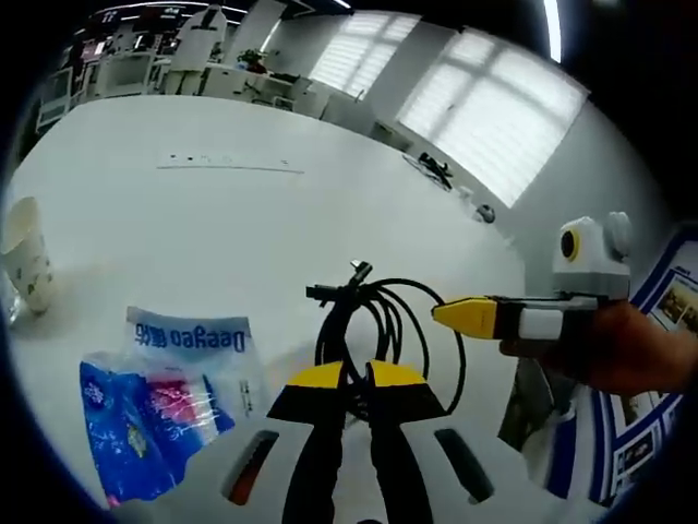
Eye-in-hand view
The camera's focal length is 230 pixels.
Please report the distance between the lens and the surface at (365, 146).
approx. 0.962 metres
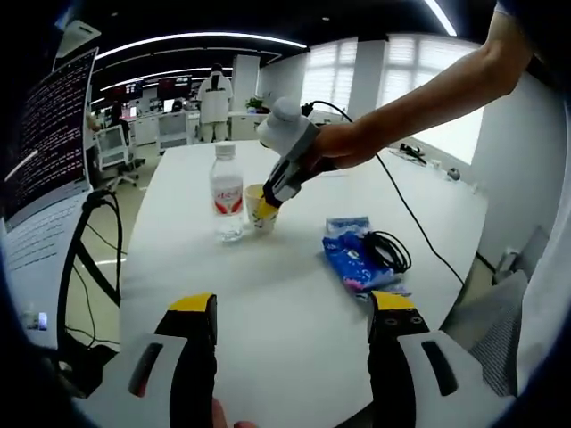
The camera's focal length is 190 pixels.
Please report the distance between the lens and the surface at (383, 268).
approx. 0.278 metres
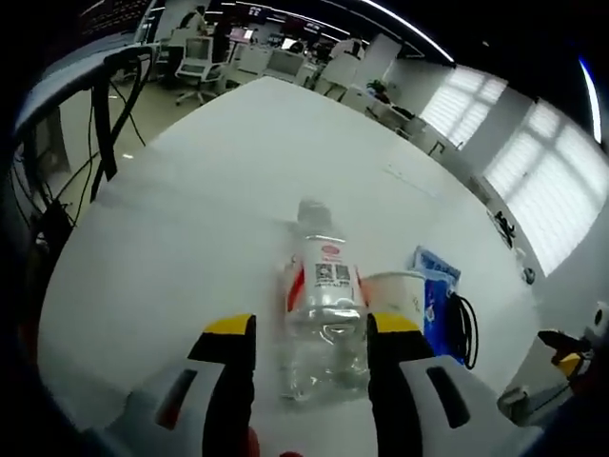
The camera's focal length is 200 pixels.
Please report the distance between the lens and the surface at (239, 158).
approx. 0.260 metres
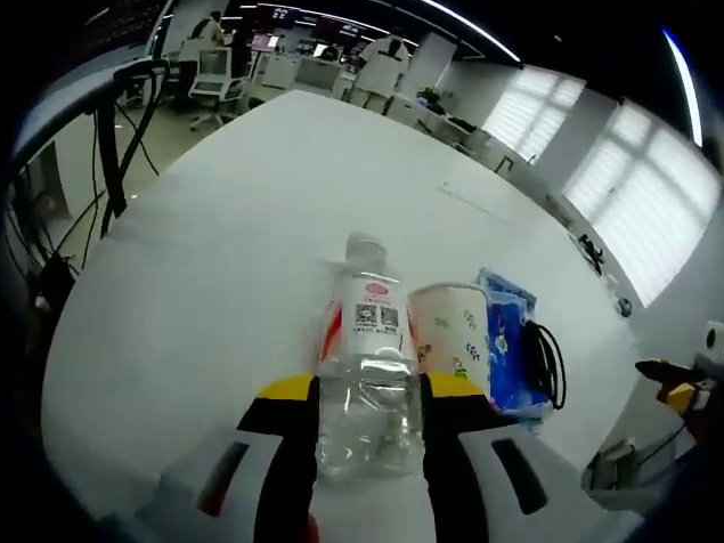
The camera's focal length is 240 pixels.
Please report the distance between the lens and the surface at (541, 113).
approx. 2.321 metres
